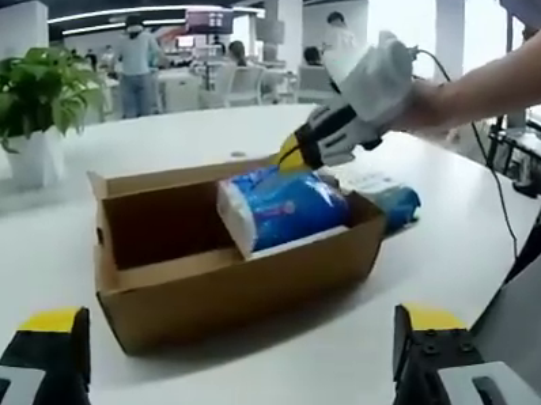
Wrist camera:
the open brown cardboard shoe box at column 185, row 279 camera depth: 203 millimeters
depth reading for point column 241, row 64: 2764 millimeters
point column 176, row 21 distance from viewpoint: 5364 millimeters
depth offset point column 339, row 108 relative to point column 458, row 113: 68 millimeters
